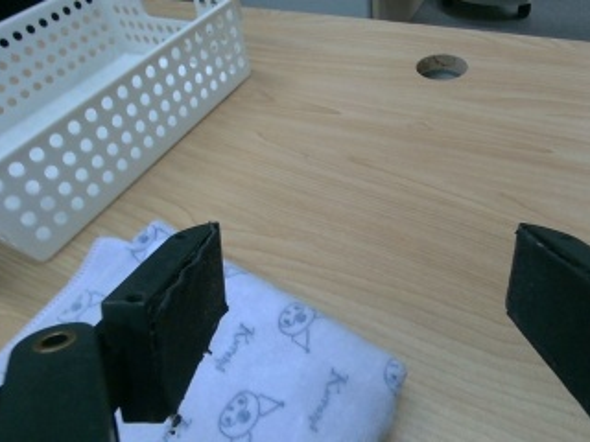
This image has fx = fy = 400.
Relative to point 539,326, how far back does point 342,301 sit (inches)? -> about 6.1 in
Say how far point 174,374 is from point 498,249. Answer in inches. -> about 8.7 in
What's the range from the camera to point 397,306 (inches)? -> about 8.9 in
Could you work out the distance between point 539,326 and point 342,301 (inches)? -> about 6.2 in
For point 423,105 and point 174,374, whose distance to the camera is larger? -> point 423,105
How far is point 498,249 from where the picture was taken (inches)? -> about 9.4 in
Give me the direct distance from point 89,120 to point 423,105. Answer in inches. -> about 10.3 in
